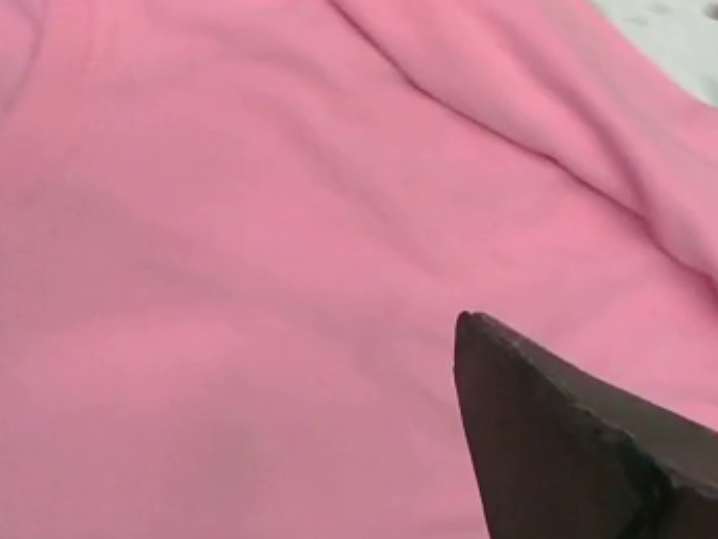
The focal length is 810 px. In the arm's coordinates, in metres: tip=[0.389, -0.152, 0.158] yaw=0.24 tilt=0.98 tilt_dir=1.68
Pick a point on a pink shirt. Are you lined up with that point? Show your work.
Pink shirt: at (243, 104)
Going straight down, the gripper lands at: (151, 313)
Error right in the picture ≈ 0.034 m
Error up in the picture ≈ 0.079 m
Picture right, in the arm's axes = (cos(yaw), sin(yaw)) = (cos(0.24), sin(0.24)) = (0.971, 0.238)
Picture up, in the arm's axes = (-sin(yaw), cos(yaw)) = (-0.238, 0.971)
Move = error right × picture right + error up × picture up = 0.034 × (0.971, 0.238) + 0.079 × (-0.238, 0.971) = (0.014, 0.085) m
Target = tip + move = (0.389, -0.152) + (0.014, 0.085) = (0.403, -0.067) m
Length of the move = √(0.014² + 0.085²) = 0.086 m
Lined up (within 0.02 m)? 0.086 ≥ 0.02, so no
